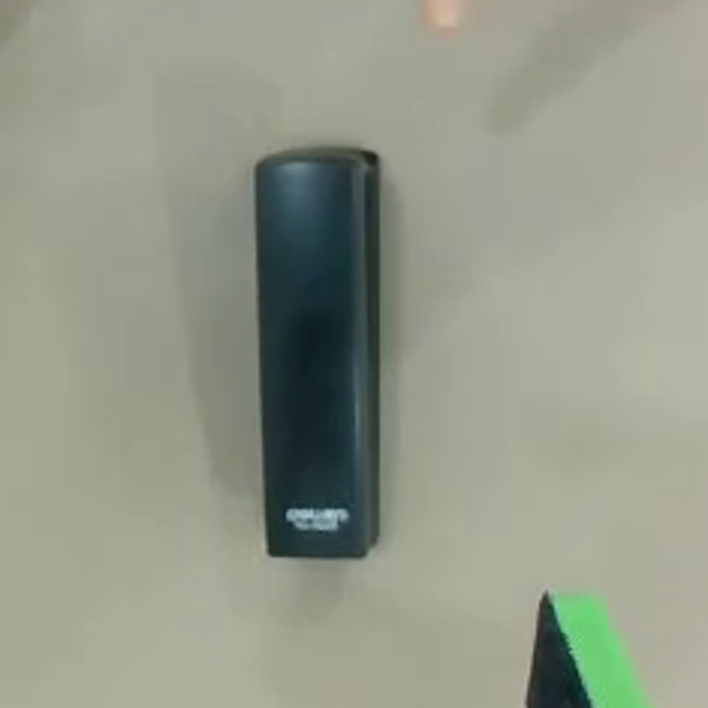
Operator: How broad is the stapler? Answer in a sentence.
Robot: Side to side, the width of the stapler is about 3.1 centimeters.
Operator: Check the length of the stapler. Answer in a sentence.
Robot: The longest measurement of the stapler is around 11.2 centimeters.
